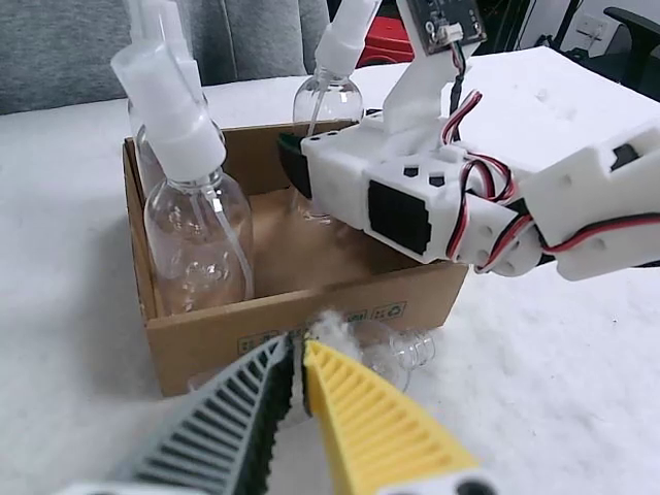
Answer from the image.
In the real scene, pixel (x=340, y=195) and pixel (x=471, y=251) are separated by 63 mm, point to point.
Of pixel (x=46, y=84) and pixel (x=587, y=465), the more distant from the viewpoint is pixel (x=46, y=84).
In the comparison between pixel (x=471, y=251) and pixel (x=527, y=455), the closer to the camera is pixel (x=471, y=251).
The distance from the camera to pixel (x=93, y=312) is 249 mm.
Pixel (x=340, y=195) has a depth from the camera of 206 mm.
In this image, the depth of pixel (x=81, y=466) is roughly 192 mm.
